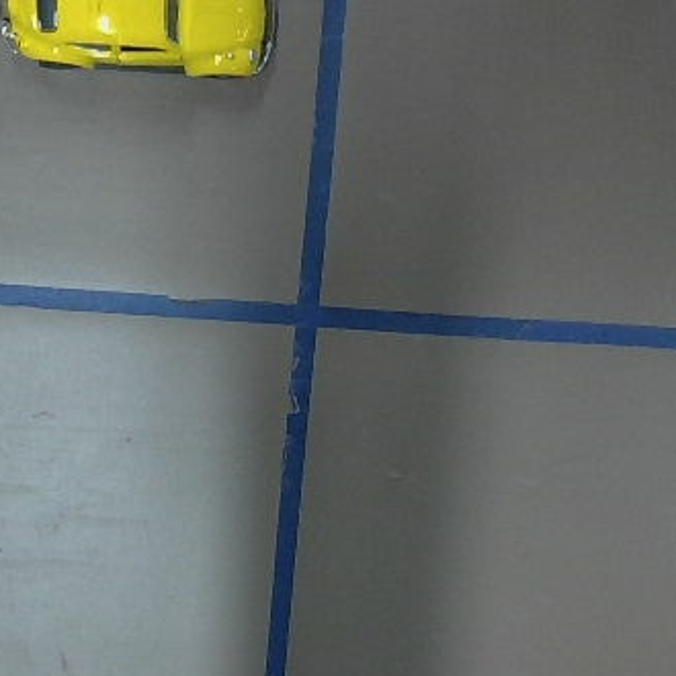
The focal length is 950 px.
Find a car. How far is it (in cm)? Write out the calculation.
Position in the image: (78, 5)
Opposite edges: (0, 1), (274, 18)
Size in the image = sqrt((274 - 0)^2 + (18 - 1)^2) = 275 px
Actual size ≈ 11.3 cm
Depth = focal length * actual size / size in the image = 950 * 11.3 / 275 = 39.0 cm
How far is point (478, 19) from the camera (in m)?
0.413
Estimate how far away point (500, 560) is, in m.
0.469
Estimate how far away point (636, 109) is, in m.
0.423
